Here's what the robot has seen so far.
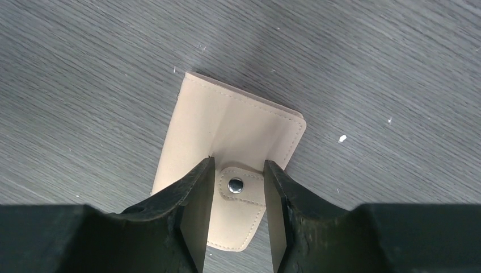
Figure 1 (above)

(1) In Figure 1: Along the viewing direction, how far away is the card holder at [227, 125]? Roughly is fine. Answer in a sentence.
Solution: The camera sees the card holder at [227, 125] at a depth of 145 millimetres.
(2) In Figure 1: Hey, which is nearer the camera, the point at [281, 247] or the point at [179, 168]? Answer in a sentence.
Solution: Comparing how far the point at [281, 247] and the point at [179, 168] are from the camera, the nearer is the point at [281, 247].
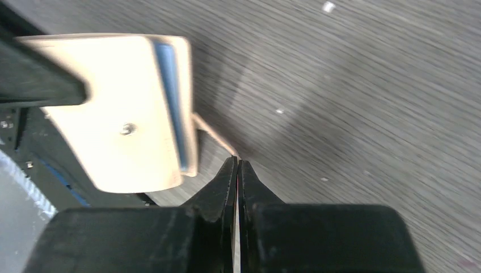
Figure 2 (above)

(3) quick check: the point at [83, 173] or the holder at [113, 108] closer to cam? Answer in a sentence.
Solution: The nearer to the camera, of the point at [83, 173] and the holder at [113, 108], is the holder at [113, 108].
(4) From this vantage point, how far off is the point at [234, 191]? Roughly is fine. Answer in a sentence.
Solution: The depth of the point at [234, 191] is 96 millimetres.
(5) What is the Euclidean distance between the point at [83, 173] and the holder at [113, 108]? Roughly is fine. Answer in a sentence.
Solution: Going straight from the point at [83, 173] to the holder at [113, 108] covers 160 millimetres.
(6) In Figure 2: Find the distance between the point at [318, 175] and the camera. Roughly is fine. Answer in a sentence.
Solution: From the lens, the point at [318, 175] is about 149 millimetres away.
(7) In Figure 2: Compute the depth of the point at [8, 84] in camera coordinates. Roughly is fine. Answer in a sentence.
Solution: The point at [8, 84] appears at a camera distance of 115 millimetres.
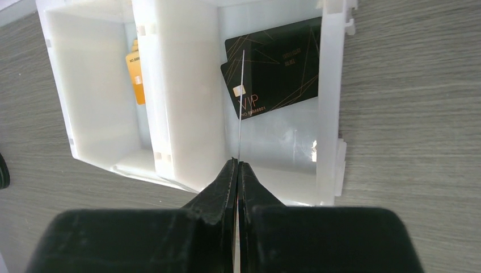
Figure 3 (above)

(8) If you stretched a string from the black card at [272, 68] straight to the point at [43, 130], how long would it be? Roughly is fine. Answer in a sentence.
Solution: distance from the black card at [272, 68] to the point at [43, 130] is roughly 407 millimetres
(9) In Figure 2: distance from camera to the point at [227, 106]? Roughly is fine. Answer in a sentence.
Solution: In camera coordinates, the point at [227, 106] has a depth of 168 millimetres.
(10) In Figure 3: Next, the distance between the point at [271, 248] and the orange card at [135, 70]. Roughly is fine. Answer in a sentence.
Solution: The 3D distance between the point at [271, 248] and the orange card at [135, 70] comes to 272 millimetres.
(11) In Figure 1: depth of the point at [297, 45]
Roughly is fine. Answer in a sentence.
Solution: The scene depth at the point at [297, 45] is 141 millimetres.
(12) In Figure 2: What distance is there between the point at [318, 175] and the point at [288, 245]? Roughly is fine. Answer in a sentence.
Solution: The point at [288, 245] lies at a distance from the point at [318, 175] of about 125 millimetres.
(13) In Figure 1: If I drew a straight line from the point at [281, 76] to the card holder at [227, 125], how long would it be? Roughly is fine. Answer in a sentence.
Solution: The vector from the point at [281, 76] to the card holder at [227, 125] has a length of 44 millimetres.
